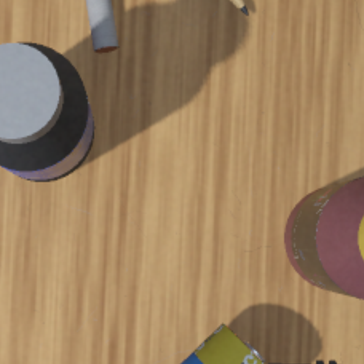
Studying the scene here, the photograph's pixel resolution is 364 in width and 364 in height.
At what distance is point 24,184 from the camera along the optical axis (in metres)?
0.346

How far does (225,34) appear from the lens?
355 mm

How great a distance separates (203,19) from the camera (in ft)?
1.165

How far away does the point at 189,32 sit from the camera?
13.95 inches

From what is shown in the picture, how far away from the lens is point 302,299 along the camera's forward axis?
1.147 ft

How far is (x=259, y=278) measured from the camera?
1.146ft
